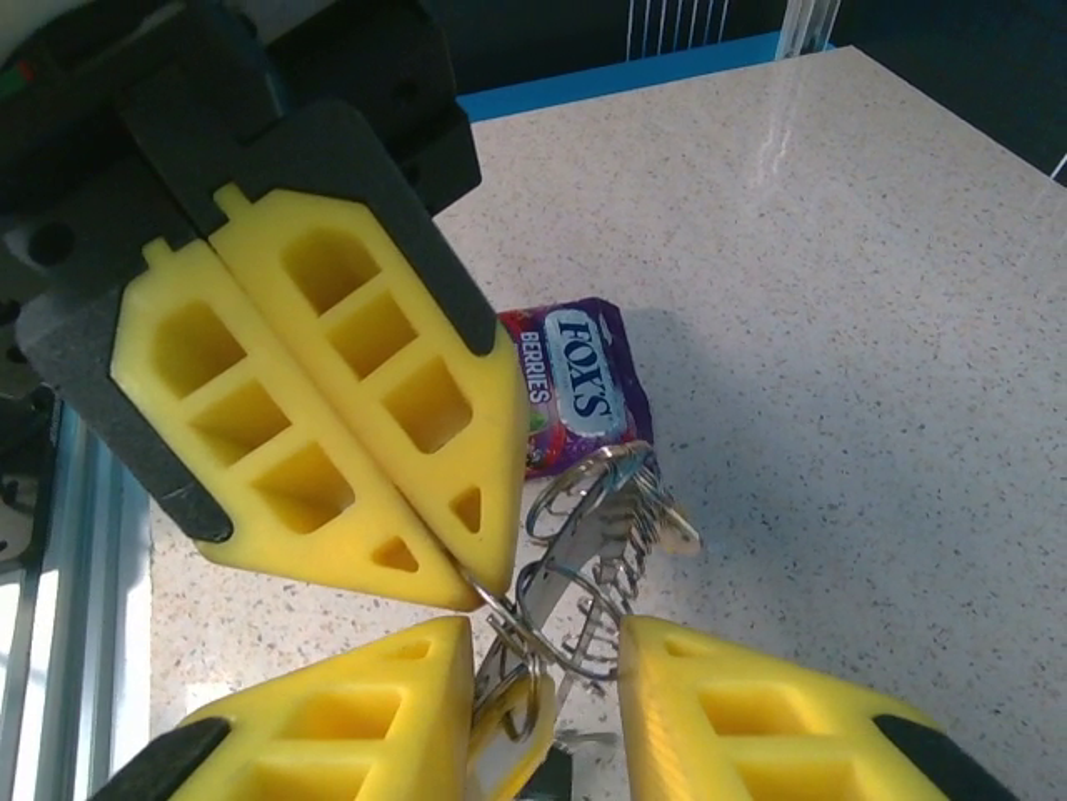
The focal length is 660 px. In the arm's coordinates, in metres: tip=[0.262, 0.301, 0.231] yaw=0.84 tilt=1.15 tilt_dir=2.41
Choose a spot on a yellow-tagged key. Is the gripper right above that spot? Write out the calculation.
Yellow-tagged key: pixel (502, 733)
Where the gripper would land: (545, 666)
Offset right in the picture ≈ -0.007 m
Offset up in the picture ≈ -0.009 m
Picture right, in the arm's axes = (cos(yaw), sin(yaw)) = (cos(0.84), sin(0.84)) = (0.667, 0.745)
Picture up, in the arm's axes = (-sin(yaw), cos(yaw)) = (-0.745, 0.667)
Move = offset right × picture right + offset up × picture up = -0.007 × (0.667, 0.745) + (-0.009) × (-0.745, 0.667) = (0.002, -0.011) m
New position = tip + move = (0.262, 0.301) + (0.002, -0.011) = (0.264, 0.290) m
Distance to move = √(0.002² + (-0.011)²) = 0.011 m
Lined up (within 0.02 m)? 0.011 < 0.02, so yes
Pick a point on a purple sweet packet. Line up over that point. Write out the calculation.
Purple sweet packet: pixel (564, 381)
Where the gripper would land: (545, 666)
Offset right in the picture ≈ 0.012 m
Offset up in the picture ≈ 0.214 m
Picture right, in the arm's axes = (cos(yaw), sin(yaw)) = (cos(0.84), sin(0.84)) = (0.667, 0.745)
Picture up, in the arm's axes = (-sin(yaw), cos(yaw)) = (-0.745, 0.667)
Move = offset right × picture right + offset up × picture up = 0.012 × (0.667, 0.745) + 0.214 × (-0.745, 0.667) = (-0.151, 0.152) m
New position = tip + move = (0.262, 0.301) + (-0.151, 0.152) = (0.111, 0.453) m
Distance to move = √((-0.151)² + 0.152²) = 0.214 m
Lined up already (within 0.02 m)? 0.214 ≥ 0.02, so no
